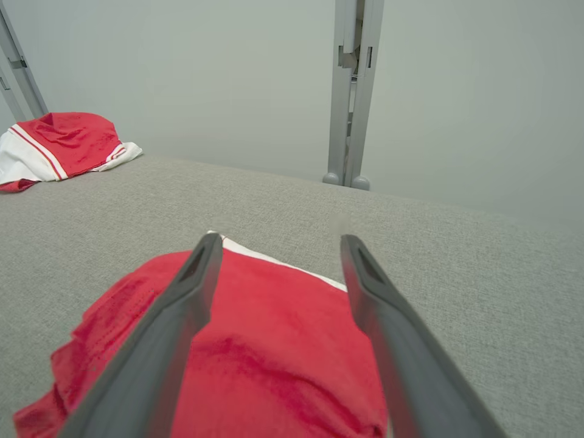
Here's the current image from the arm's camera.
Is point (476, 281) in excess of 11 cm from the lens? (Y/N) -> Y
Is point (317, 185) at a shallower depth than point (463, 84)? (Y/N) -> Y
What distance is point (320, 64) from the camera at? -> Estimated at 59.4 cm.
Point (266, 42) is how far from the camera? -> 60.3 cm, roughly.
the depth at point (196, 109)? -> Approximately 74.6 cm.
